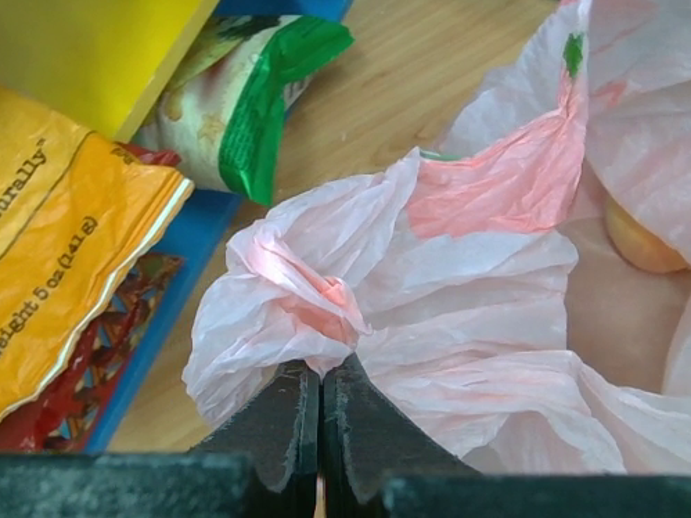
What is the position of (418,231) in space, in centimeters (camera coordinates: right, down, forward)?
(1.7, -0.6, 14.5)

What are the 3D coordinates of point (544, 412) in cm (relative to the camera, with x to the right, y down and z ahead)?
(5.2, 4.0, 15.6)

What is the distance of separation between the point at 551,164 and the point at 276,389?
98mm

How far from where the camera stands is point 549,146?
0.514 feet

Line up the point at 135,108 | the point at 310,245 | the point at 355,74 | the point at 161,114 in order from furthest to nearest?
1. the point at 355,74
2. the point at 161,114
3. the point at 135,108
4. the point at 310,245

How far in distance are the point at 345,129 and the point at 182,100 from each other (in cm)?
14.1

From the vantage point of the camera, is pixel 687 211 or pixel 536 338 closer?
pixel 536 338

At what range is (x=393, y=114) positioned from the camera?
0.47m

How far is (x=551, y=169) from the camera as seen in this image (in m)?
0.16

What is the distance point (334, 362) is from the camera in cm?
11.6

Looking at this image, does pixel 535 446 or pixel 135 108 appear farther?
pixel 135 108

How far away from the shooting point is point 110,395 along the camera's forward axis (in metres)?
0.40

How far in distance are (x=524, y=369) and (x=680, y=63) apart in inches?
7.40

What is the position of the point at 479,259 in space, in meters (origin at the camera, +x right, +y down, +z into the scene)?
(0.034, 0.000, 0.152)

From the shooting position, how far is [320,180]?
457 millimetres

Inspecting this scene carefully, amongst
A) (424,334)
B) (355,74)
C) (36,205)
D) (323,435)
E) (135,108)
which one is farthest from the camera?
(355,74)

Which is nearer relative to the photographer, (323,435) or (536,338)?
(323,435)

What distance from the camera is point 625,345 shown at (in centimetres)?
34.9

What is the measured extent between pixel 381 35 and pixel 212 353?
0.44m

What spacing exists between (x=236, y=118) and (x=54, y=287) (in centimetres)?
15.8

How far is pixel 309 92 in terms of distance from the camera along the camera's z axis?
19.41 inches

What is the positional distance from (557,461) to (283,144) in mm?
360

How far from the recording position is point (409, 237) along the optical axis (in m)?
0.14
